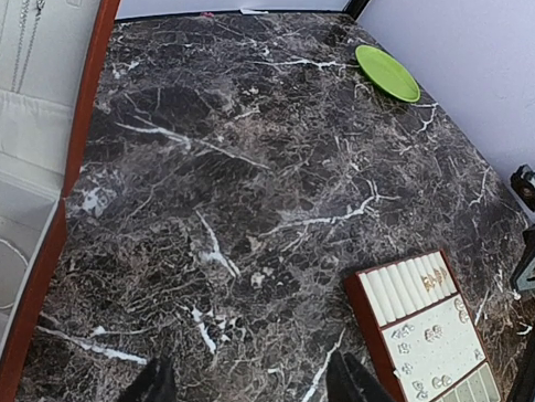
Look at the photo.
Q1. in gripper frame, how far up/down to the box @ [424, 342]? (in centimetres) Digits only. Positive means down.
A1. 20.0

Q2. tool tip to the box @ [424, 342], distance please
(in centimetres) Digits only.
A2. 31.4

